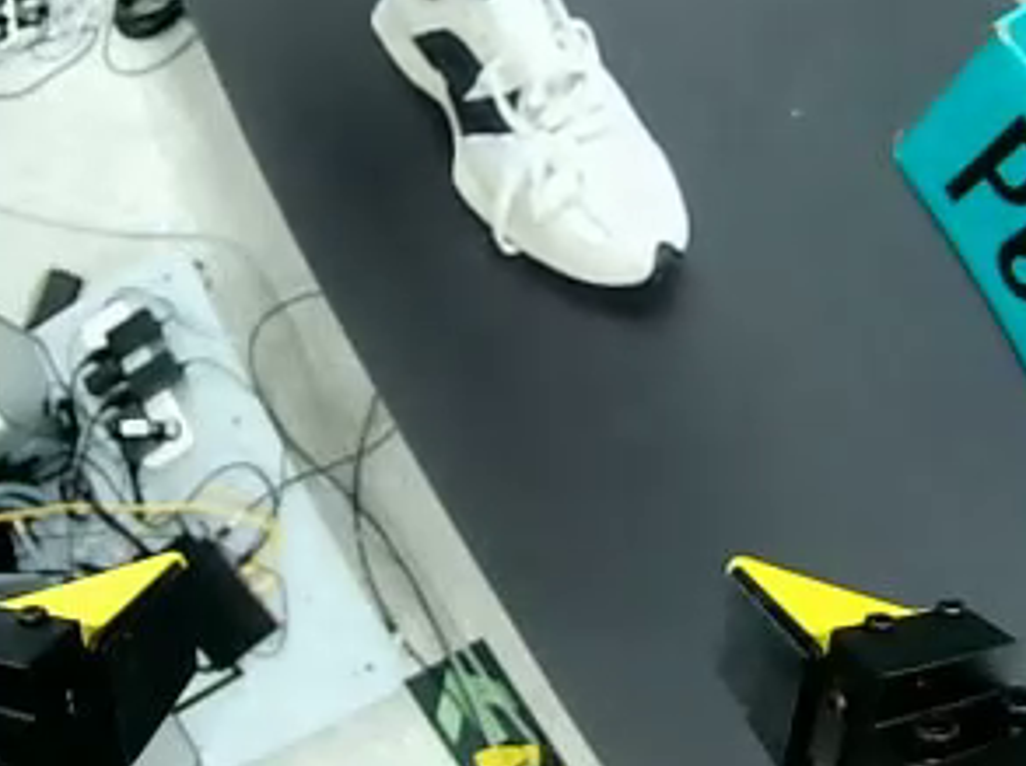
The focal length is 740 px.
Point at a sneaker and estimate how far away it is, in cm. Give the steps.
Position in the image: (544, 117)
Edges: (450, 131), (598, 44)
Size in pixels = √((598 − 450)² + (131 − 44)²) = 172 px
Physical size ≈ 10.4 cm
Depth = focal length × physical size / size in pixels = 740 × 10.4 / 172 = 44.7 cm
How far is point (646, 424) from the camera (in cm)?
42.8
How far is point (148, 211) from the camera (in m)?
1.335
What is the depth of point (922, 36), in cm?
52.0
